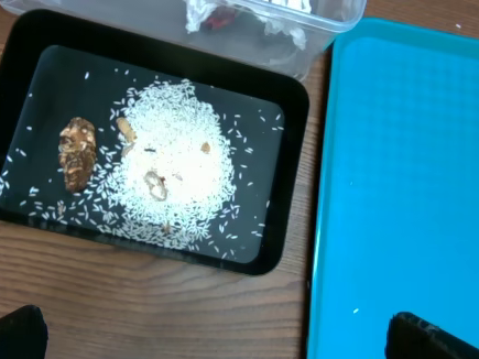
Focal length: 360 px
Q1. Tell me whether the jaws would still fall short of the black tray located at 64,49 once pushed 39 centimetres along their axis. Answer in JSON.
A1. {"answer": false}

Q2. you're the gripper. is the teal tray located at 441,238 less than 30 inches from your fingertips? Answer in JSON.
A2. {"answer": true}

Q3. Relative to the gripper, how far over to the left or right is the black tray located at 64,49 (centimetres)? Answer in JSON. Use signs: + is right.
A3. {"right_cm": -14.9}

